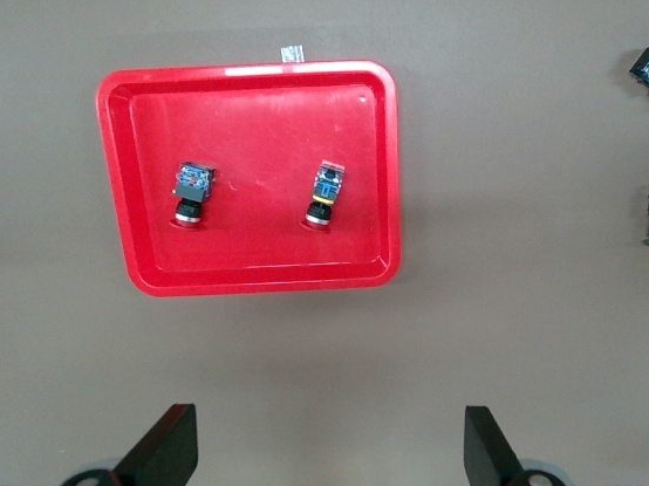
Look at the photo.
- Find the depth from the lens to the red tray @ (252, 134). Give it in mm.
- 534 mm
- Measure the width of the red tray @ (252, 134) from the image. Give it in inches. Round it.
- 13 in
